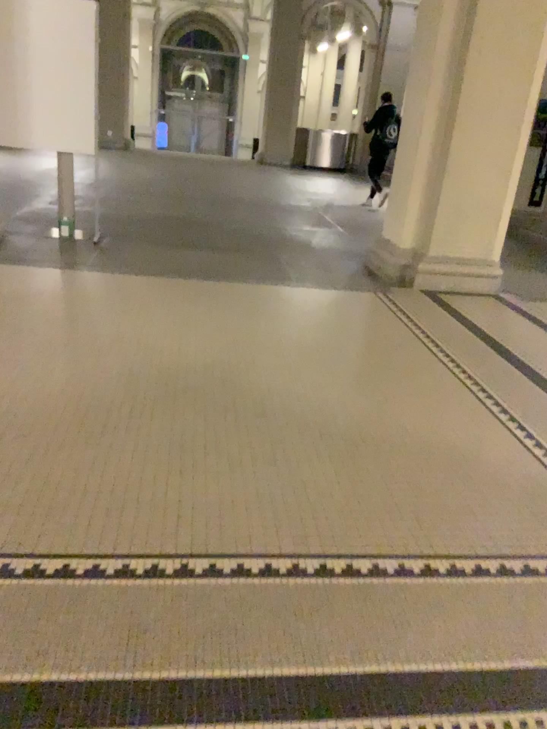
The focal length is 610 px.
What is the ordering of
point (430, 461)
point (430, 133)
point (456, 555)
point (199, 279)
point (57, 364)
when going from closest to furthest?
point (456, 555)
point (430, 461)
point (57, 364)
point (199, 279)
point (430, 133)

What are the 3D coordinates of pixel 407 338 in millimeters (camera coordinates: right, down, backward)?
(847, -111, -3840)

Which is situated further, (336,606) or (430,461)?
(430,461)

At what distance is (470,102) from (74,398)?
3780 mm

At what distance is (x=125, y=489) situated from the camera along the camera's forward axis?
204 cm

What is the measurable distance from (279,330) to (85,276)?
1.57 meters

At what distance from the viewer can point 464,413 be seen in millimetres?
2881

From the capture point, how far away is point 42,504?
1.92 meters

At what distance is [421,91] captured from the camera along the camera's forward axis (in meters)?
4.86

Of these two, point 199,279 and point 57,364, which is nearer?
point 57,364

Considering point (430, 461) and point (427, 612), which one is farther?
point (430, 461)

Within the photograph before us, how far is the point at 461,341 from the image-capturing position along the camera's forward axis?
388 cm

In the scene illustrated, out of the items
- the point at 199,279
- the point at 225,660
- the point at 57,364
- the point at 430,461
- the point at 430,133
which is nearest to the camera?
the point at 225,660

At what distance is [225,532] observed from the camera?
1883 mm

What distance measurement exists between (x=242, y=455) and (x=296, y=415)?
44cm

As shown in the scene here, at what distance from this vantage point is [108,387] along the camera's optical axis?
2.73 metres

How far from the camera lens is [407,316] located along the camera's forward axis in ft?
14.2

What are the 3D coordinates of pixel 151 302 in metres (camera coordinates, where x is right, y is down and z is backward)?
(-0.78, -0.35, -3.92)

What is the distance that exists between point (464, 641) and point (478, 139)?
4167 millimetres

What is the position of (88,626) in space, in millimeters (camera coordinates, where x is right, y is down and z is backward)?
(-451, 662, -1500)

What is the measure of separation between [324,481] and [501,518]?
0.62 metres

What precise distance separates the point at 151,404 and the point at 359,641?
1.42m

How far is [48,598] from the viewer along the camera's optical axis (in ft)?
5.14
